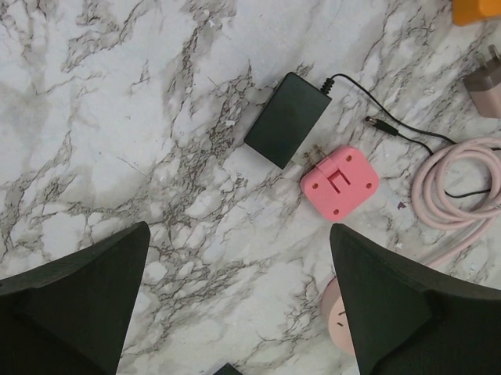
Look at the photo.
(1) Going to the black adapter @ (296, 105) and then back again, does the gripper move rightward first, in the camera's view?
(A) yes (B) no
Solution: (A)
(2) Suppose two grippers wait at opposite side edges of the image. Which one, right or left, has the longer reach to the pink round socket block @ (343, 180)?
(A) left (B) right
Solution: (A)
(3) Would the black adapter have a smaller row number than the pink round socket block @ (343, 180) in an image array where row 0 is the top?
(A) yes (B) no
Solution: (A)
